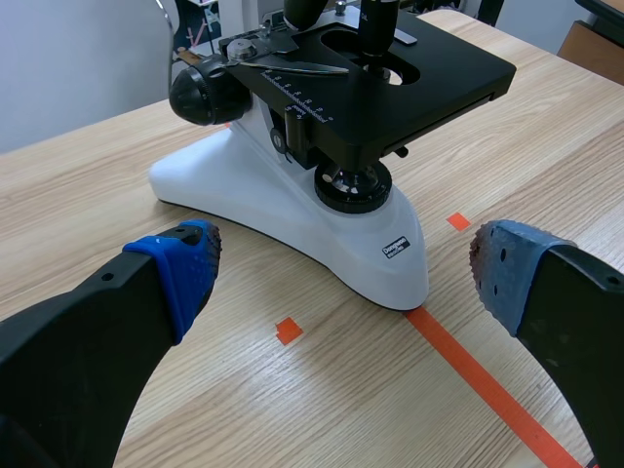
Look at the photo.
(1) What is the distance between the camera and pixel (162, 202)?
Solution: About 40.7 cm from the camera.
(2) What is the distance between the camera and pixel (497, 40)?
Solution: About 67.9 cm from the camera.
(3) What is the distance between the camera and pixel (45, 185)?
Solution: About 42.1 cm from the camera.
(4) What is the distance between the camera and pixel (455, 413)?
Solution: About 28.2 cm from the camera.
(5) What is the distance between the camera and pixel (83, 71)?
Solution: About 118.0 cm from the camera.
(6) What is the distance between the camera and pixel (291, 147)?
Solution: About 23.0 cm from the camera.
